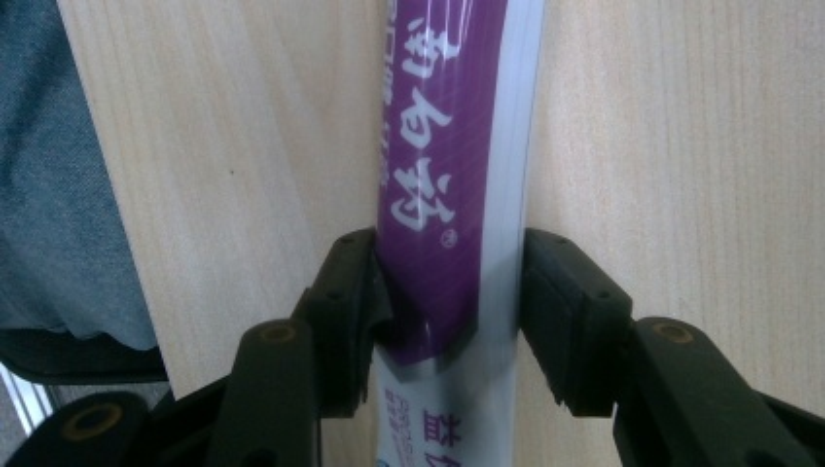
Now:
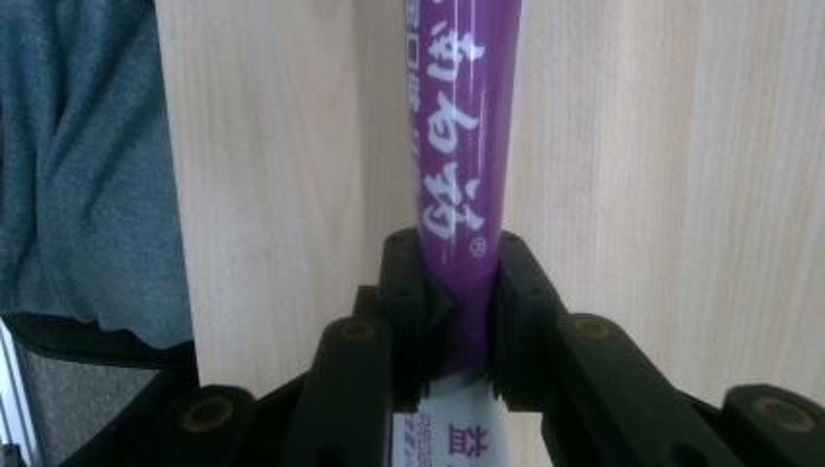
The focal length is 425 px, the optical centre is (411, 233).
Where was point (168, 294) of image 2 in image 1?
[130, 273]
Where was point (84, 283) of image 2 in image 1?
[30, 275]
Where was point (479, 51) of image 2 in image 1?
moved
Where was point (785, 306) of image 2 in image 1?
out of view
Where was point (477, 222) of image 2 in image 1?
moved
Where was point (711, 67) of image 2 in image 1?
out of view
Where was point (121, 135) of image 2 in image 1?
[35, 69]
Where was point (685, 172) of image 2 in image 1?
out of view
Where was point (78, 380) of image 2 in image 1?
hidden
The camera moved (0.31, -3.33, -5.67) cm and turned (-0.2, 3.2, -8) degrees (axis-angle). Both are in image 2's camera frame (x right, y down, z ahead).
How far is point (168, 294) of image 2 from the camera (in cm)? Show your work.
Same point in image 1: (130, 273)
Lens distortion: small
Corrected for the turn = (130, 273) rotated by (0.2, -3.2, 8) degrees = (92, 230)
Shift in x = 92 - 168 = -76 px
Pixels from centre = 92 - 411 = -319 px
Depth = (focal length * move right - pixels from centre * move ahead) / shift = (425 * 0.31 - (-319) * (-5.67)) / (-76) = (131.75 - 1808.73) / (-76) = -1676.98 / (-76) = 22.1 cm
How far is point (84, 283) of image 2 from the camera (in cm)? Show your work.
Same point in image 1: (30, 275)
Lens distortion: small
Corrected for the turn = (30, 275) rotated by (0.2, -3.2, 8) degrees = (-17, 218)
Shift in x = -17 - 84 = -101 px
Pixels from centre = -17 - 411 = -428 px
Depth = (focal length * move right - pixels from centre * move ahead) / shift = (425 * 0.31 - (-428) * (-5.67)) / (-101) = (131.75 - 2426.76) / (-101) = -2295.01 / (-101) = 22.7 cm
